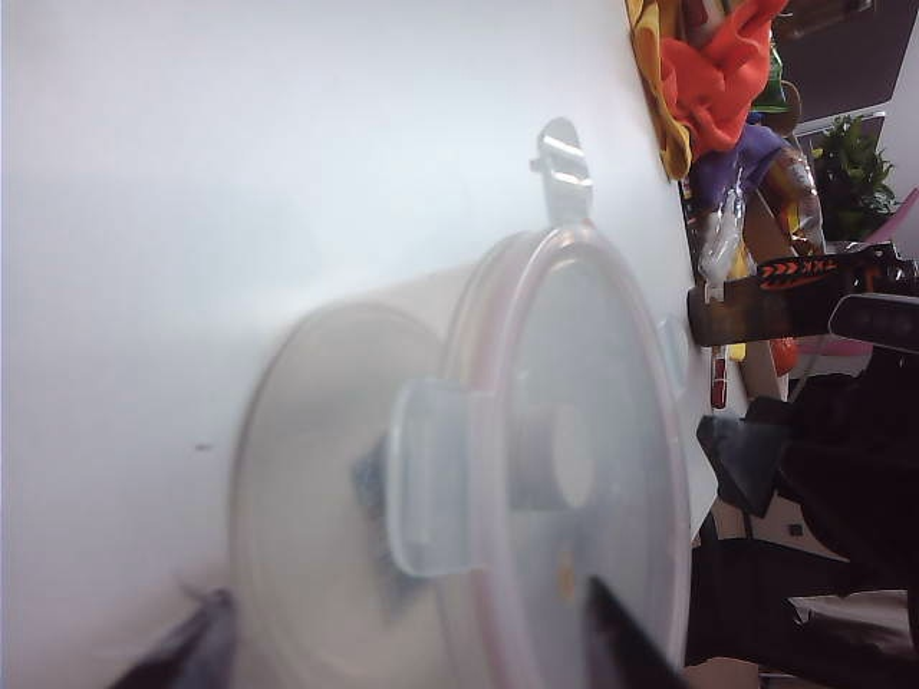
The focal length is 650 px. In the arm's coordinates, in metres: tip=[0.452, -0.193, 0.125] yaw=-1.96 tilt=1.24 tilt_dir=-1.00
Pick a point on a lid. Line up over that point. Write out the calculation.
Lid: at (537, 472)
Spot straight below the gripper: (77, 599)
Offset right in the picture ≈ 0.091 m
Offset up in the picture ≈ 0.037 m
Picture right, in the arm's axes = (cos(yaw), sin(yaw)) = (cos(-1.96), sin(-1.96)) = (-0.379, -0.925)
Picture up, in the arm's axes = (-sin(yaw), cos(yaw)) = (0.925, -0.379)
Move = offset right · picture right + offset up · picture up = 0.091 · (-0.379, -0.925) + 0.037 · (0.925, -0.379) = (0.000, -0.098) m
New position = tip + move = (0.452, -0.193) + (0.000, -0.098) = (0.452, -0.291) m
Distance to move = √(0.000² + (-0.098)²) = 0.098 m
Lined up before the move (within 0.02 m)? 0.098 ≥ 0.02, so no
